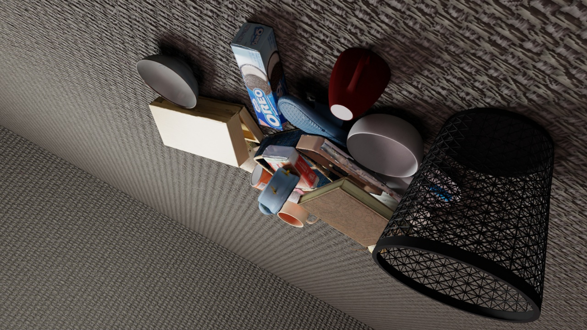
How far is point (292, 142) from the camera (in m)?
0.925
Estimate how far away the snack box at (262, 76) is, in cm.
76.0
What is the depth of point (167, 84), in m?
0.879
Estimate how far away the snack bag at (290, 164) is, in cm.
87.6
